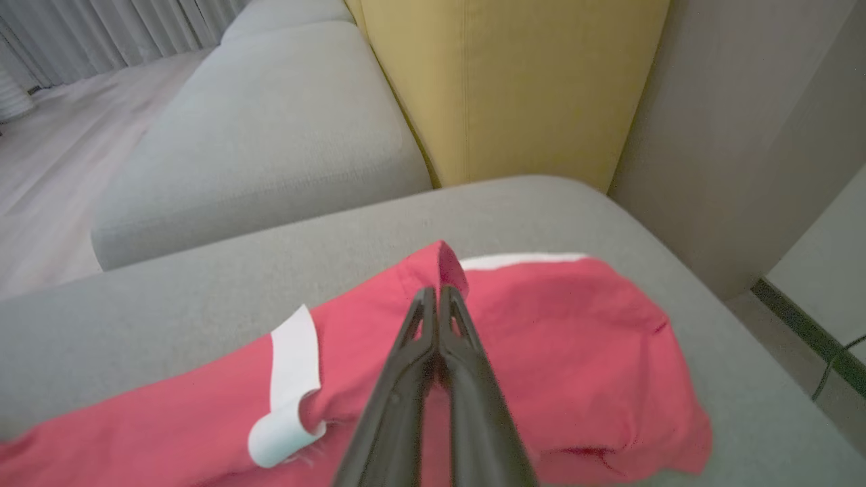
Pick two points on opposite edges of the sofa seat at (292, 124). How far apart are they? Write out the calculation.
Actual size ≈ 51.2 cm
Endpoints: (123, 166), (394, 99)
Size in pixels = √((394 - 123)² + (166 - 99)²) = 279 px
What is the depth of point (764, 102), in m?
0.36
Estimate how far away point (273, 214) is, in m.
0.51
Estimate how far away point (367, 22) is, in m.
1.09
